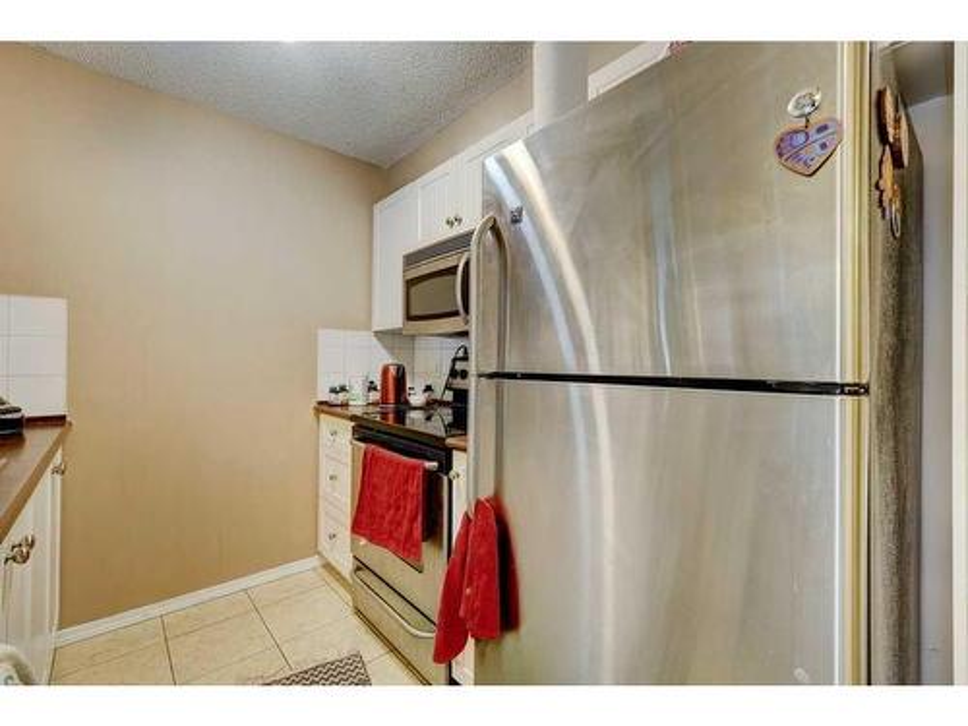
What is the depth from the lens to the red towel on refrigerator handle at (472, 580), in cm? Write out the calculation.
Edge pixels: (478, 499), (460, 654)
True size across the view ≈ 33.8 cm
Apparent size = √((478 - 460)² + (654 - 499)²) = 156 px
Focal length ≈ 430 px
Depth = focal length × true size / apparent size = 430 × 33.8 / 156 = 93.2 cm
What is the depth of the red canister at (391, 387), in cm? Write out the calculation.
Edge pixels: (393, 362), (393, 405)
True size across the view ≈ 23.6 cm
Apparent size = 405 - 362 = 43 px
Depth = focal length × true size / apparent size = 430 × 23.6 / 43 = 236.0 cm
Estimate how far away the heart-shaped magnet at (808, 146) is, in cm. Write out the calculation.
Edge pixels: (773, 143), (840, 143)
True size across the view ≈ 8.3 cm
Apparent size = 840 - 773 = 67 px
Depth = focal length × true size / apparent size = 430 × 8.3 / 67 = 53.3 cm
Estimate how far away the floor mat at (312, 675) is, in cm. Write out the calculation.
Edge pixels: (262, 684), (372, 683)
True size across the view ≈ 38.6 cm
Apparent size = √((372 - 262)² + (684 - 683)²) = 110 px
Depth = focal length × true size / apparent size = 430 × 38.6 / 110 = 150.9 cm
